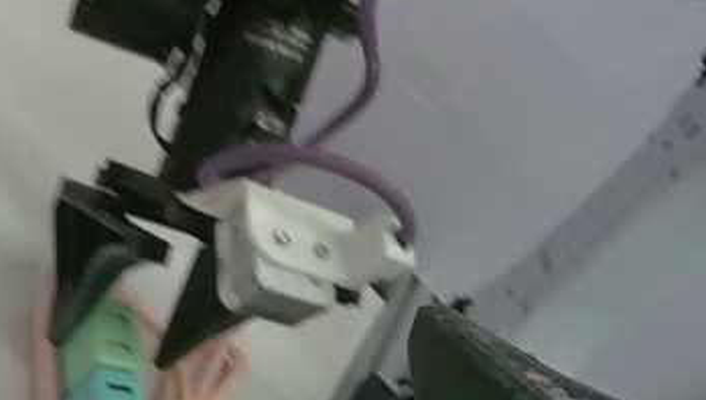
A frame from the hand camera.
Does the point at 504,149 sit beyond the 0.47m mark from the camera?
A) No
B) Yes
B
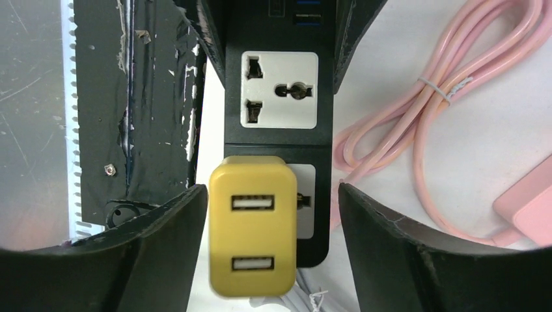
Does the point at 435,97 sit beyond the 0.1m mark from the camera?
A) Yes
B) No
A
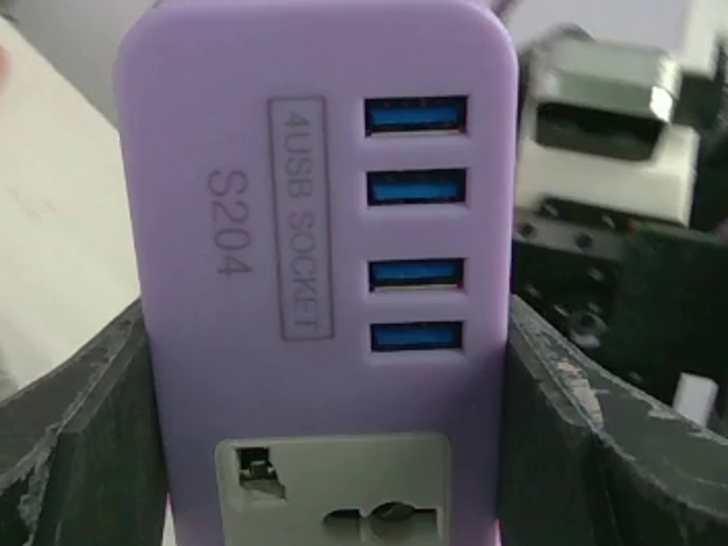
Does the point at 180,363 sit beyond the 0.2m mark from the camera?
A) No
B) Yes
A
